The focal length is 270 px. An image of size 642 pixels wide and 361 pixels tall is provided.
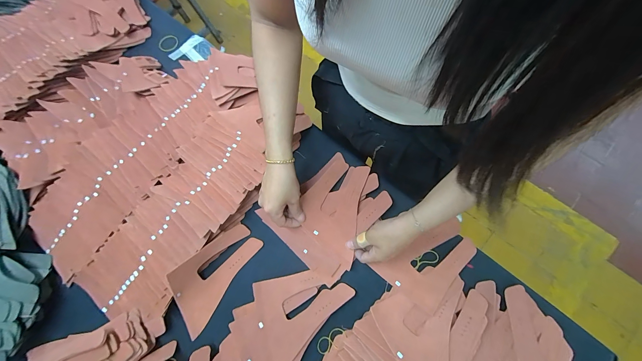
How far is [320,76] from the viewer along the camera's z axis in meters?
0.48

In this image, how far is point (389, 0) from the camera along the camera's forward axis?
7.95 inches

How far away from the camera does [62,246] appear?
505mm

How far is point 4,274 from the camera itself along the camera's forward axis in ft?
1.45

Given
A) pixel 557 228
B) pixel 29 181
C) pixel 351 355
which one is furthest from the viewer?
pixel 557 228

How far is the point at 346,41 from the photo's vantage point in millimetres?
251

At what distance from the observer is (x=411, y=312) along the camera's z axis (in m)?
0.43

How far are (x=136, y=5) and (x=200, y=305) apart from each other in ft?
2.51

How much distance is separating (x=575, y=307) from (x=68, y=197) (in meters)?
1.66

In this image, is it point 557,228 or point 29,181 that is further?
point 557,228

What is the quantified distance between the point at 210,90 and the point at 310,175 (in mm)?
282

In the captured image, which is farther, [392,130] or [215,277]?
[215,277]

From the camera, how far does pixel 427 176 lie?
470mm

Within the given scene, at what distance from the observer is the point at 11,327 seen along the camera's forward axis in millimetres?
428

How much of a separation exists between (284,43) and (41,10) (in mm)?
779

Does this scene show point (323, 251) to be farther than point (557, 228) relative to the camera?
No

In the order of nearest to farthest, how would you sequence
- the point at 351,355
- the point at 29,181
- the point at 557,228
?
the point at 351,355 → the point at 29,181 → the point at 557,228

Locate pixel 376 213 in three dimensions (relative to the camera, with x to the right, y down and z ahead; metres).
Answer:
(0.101, 0.060, 0.485)

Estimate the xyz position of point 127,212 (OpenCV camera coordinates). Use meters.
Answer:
(-0.356, 0.059, 0.496)

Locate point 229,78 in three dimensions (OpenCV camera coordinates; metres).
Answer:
(-0.199, -0.220, 0.585)

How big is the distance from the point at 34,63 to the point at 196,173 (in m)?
0.47

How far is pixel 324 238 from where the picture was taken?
482 millimetres

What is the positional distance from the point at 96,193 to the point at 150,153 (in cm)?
11.6
